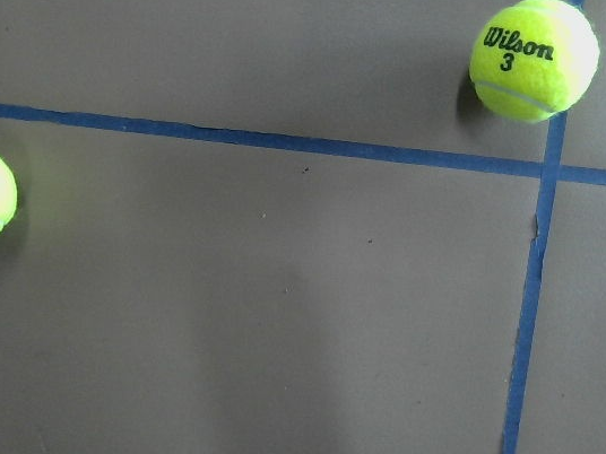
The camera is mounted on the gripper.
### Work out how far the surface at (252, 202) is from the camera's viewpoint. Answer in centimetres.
Around 35.9 cm

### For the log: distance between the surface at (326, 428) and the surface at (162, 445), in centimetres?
Around 11.9 cm

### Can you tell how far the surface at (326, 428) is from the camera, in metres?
Around 0.366 m

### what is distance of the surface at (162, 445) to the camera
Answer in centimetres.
Around 37.8 cm

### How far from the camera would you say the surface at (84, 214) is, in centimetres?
Around 37.1 cm

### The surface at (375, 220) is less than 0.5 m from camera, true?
Yes

